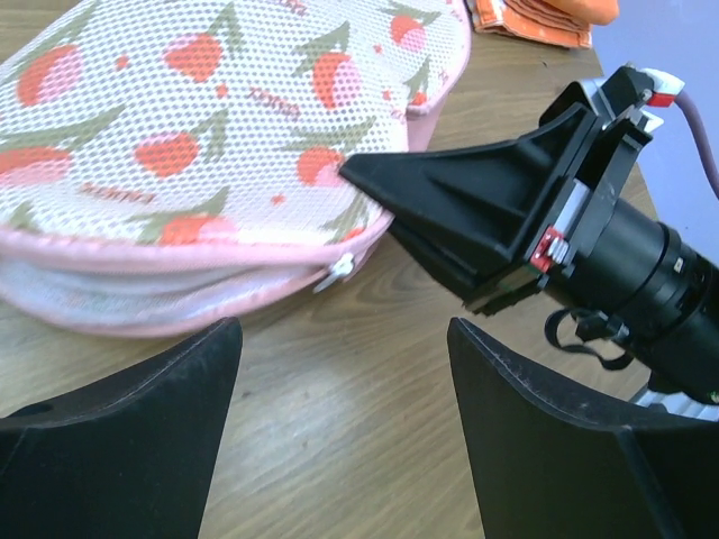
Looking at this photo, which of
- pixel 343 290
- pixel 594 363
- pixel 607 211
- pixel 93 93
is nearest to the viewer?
pixel 93 93

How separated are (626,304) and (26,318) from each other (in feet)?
0.87

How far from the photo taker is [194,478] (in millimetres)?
109

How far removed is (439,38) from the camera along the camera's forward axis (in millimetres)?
252

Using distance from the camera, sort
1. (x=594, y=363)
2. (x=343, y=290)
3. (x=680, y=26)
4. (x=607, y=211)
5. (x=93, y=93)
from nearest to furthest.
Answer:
(x=93, y=93) → (x=607, y=211) → (x=343, y=290) → (x=594, y=363) → (x=680, y=26)

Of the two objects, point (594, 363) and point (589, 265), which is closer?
point (589, 265)

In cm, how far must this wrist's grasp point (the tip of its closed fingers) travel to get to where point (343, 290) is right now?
13.2

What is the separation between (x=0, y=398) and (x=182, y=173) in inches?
4.99

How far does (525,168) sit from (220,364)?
0.497 ft

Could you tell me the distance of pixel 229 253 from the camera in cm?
14.6

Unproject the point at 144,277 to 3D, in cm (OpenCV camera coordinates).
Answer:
(-7.4, 0.1, 14.8)

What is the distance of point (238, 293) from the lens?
0.528ft

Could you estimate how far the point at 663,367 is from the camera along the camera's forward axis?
199 millimetres

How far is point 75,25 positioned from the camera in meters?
0.17

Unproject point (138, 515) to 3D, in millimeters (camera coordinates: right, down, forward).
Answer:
(-42, 46, 83)

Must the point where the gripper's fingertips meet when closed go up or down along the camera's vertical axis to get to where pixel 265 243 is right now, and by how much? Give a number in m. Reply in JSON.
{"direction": "up", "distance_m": 0.030}

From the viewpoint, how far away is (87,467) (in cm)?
6.7

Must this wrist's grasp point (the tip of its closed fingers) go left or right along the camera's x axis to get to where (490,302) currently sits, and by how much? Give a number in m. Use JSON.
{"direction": "right", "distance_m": 0.065}

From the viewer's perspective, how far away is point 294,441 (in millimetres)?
245

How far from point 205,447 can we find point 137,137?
0.11 metres

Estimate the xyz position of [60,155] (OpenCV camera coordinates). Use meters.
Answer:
(-0.106, -0.042, 0.153)

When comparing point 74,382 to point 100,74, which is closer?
point 100,74

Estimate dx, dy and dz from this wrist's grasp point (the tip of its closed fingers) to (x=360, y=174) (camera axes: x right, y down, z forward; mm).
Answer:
(5, -62, 39)

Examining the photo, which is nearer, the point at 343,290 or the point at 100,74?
the point at 100,74

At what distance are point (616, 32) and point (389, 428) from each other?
0.56 metres

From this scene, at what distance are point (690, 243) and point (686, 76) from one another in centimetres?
19.4

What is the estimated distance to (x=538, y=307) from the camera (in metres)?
0.38
